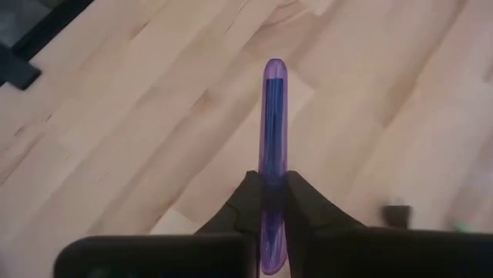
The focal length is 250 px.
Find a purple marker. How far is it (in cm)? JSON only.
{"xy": [273, 132], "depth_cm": 9.8}
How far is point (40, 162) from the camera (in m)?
0.228
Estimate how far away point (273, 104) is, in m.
0.098
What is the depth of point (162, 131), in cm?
24.8
